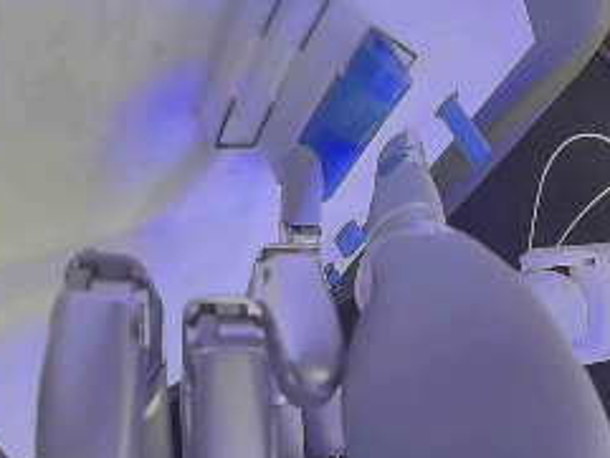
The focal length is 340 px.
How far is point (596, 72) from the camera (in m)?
0.557
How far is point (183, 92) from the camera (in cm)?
9.7
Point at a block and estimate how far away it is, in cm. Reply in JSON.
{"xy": [358, 105], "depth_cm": 12.2}
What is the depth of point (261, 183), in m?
0.169
